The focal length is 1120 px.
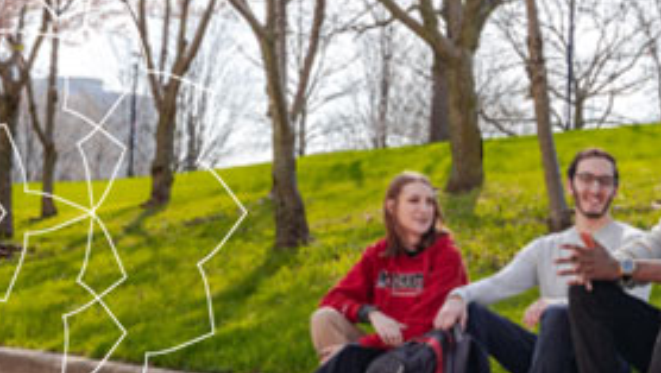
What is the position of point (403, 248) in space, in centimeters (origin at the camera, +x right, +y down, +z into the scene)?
(36, 31, 553)

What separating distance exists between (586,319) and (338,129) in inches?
1831

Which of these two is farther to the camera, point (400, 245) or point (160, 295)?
point (400, 245)

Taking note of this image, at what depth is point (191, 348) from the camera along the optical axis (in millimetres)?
7719

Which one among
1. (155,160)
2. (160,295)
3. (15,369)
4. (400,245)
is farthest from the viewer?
(155,160)

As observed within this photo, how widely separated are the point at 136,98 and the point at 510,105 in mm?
41145

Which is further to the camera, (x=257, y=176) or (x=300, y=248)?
(x=257, y=176)

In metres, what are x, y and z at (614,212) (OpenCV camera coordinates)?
(2.89, 0.27, 11.33)

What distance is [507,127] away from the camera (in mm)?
43714

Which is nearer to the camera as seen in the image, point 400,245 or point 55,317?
point 55,317

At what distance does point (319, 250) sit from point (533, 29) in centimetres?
290

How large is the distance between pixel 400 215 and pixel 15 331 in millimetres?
2687

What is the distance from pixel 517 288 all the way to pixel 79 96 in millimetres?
3398

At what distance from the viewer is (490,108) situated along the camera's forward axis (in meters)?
43.9

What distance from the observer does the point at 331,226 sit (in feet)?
42.8

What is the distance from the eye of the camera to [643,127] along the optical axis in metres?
20.9

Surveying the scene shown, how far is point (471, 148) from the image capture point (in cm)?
1511

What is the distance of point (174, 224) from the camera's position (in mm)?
3761

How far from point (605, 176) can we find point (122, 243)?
3.16 meters

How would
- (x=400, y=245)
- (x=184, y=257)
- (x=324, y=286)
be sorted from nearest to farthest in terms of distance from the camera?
(x=184, y=257) < (x=400, y=245) < (x=324, y=286)

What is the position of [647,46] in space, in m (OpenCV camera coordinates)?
(11.41, -5.04, 40.19)

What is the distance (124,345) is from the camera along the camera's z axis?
324 inches

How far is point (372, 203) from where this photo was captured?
15777 mm
